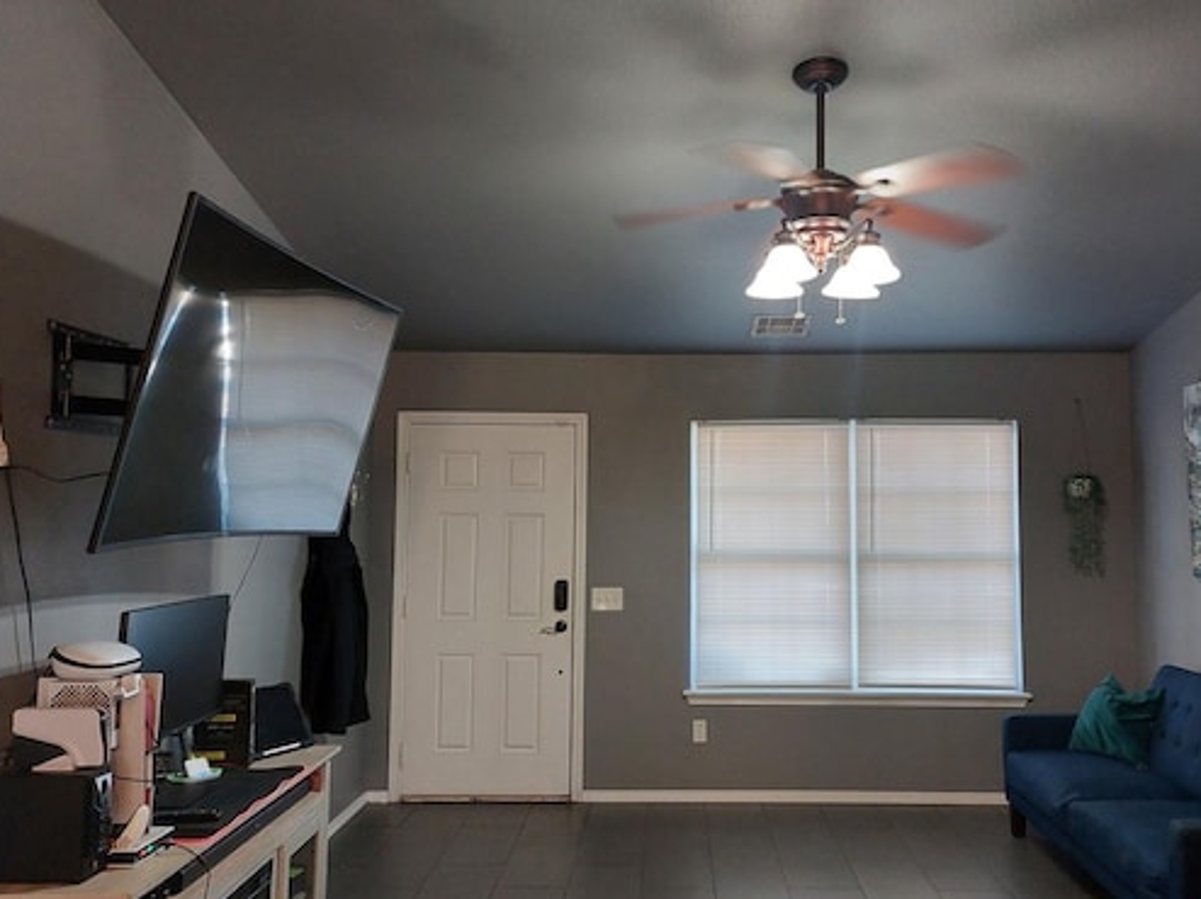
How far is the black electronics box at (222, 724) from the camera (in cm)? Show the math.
Endpoints: (223, 680), (223, 764)
Real size ~ 26.2 cm
Size in pixels = 764 - 680 = 84 px
Focal length ~ 930 px
Distance from the camera = focal length * real size / size in pixels = 930 * 26.2 / 84 = 290.1 cm
